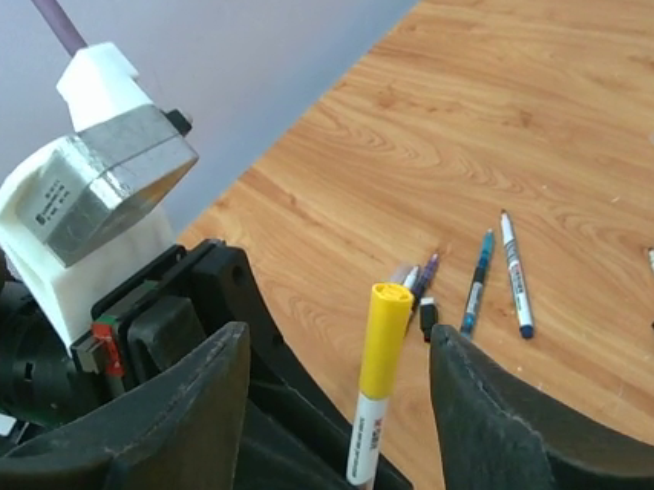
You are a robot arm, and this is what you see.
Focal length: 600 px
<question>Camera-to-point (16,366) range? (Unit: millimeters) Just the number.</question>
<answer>229</answer>
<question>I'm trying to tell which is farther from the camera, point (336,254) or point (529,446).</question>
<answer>point (336,254)</answer>
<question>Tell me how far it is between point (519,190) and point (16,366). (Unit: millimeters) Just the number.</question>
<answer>453</answer>
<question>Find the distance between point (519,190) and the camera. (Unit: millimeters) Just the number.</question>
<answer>553</answer>
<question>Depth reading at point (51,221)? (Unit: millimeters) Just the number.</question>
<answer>172</answer>
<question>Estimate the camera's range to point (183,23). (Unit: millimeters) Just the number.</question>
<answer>714</answer>
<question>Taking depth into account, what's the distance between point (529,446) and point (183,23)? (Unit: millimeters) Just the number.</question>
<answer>728</answer>
